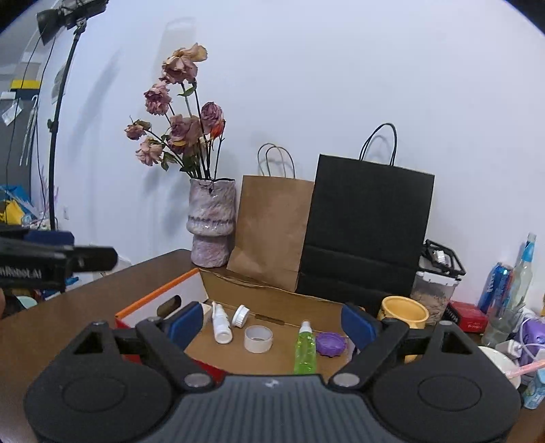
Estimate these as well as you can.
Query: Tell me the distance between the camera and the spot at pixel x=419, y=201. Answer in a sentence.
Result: Seen from the camera, the spot at pixel x=419, y=201 lies at a depth of 436 millimetres.
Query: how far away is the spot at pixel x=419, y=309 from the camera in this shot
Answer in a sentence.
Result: The scene depth at the spot at pixel x=419, y=309 is 415 millimetres.
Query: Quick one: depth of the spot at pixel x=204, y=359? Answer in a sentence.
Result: The range from the camera to the spot at pixel x=204, y=359 is 343 millimetres.
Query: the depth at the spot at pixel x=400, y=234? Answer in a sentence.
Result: From where the picture was taken, the spot at pixel x=400, y=234 is about 465 millimetres away.
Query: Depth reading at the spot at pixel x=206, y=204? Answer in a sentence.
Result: The spot at pixel x=206, y=204 has a depth from the camera of 620 millimetres.
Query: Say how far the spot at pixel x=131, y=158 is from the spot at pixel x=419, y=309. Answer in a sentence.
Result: The Euclidean distance from the spot at pixel x=131, y=158 to the spot at pixel x=419, y=309 measures 1083 millimetres.
